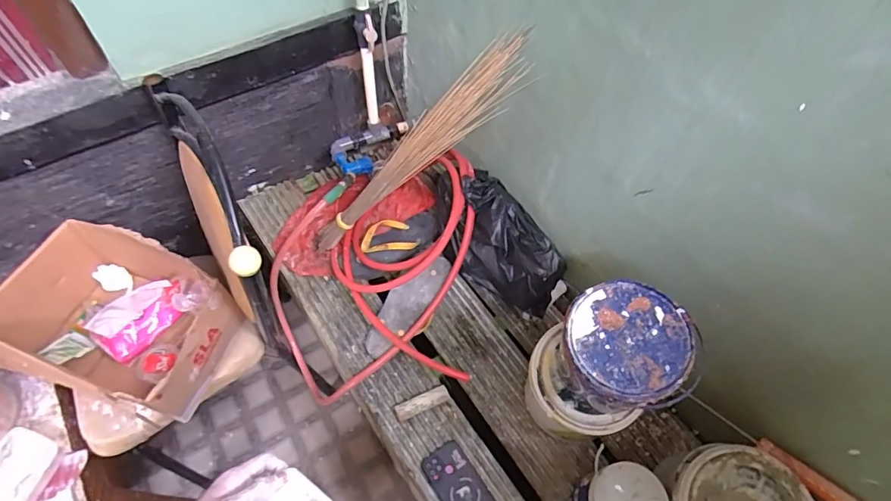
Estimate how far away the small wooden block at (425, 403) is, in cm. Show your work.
Endpoints: (395, 415), (448, 391)
Real size ≈ 11.0 cm
Size in the image = √((448 - 395)² + (415 - 391)²) = 58 px
Focal length ≈ 470 px
Distance from the camera = focal length · real size / size in the image = 470 · 11.0 / 58 = 89.1 cm
